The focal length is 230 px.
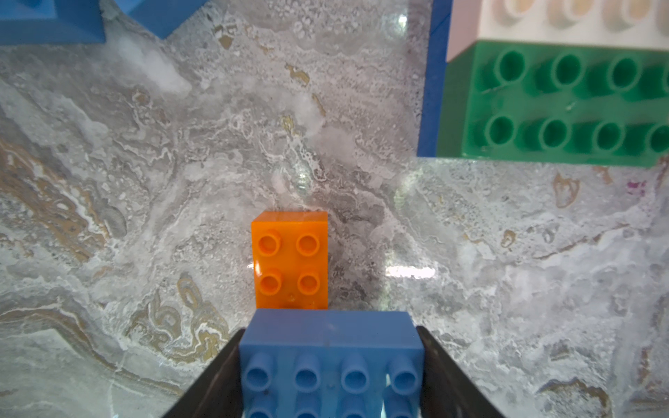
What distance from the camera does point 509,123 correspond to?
6.8 cm

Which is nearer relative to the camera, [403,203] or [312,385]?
[312,385]

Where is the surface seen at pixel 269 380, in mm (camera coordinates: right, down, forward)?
(-20, 52, 74)

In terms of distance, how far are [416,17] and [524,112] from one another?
0.201ft

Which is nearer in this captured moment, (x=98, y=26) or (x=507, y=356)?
(x=98, y=26)

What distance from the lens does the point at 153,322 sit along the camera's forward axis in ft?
0.411

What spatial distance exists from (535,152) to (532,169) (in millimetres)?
52

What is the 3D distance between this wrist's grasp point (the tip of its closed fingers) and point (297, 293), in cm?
2.2

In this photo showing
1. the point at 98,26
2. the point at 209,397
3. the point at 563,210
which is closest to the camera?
the point at 209,397

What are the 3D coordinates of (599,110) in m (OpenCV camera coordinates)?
(0.081, -0.027, 0.071)

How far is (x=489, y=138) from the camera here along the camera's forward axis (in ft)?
0.221

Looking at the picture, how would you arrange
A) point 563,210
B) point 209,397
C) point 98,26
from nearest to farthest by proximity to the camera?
point 209,397 < point 98,26 < point 563,210

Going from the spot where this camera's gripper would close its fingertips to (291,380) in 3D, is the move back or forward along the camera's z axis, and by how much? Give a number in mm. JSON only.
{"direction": "back", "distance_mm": 17}

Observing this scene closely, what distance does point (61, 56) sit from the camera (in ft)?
0.331

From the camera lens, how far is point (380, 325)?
8.7 cm

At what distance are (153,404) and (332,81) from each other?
0.632 ft

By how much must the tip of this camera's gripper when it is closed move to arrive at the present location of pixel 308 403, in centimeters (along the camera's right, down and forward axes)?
(-0.8, 1.1, -1.7)

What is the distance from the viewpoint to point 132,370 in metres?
0.131

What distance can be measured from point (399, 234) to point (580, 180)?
92 millimetres

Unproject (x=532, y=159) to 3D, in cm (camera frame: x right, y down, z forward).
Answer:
(6.4, -1.4, 7.4)

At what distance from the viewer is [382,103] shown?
0.107m

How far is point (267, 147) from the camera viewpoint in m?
0.109

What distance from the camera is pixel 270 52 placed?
4.01 inches

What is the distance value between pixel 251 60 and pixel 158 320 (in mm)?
132

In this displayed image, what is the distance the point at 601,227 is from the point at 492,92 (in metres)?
0.110

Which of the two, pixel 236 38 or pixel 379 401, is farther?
pixel 236 38

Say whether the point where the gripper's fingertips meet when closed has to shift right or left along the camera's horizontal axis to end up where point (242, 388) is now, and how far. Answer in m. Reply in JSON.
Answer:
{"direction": "left", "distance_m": 0.032}
